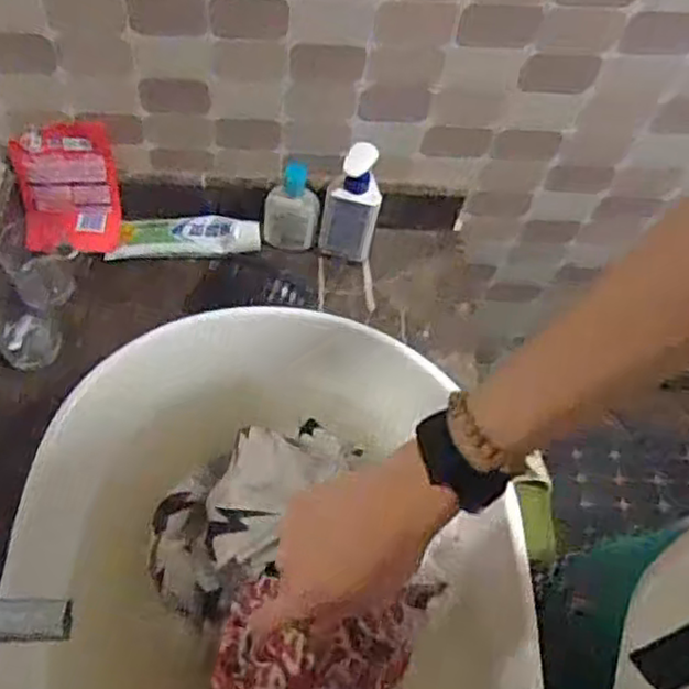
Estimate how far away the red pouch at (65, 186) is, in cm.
87.2
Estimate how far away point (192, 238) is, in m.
0.899
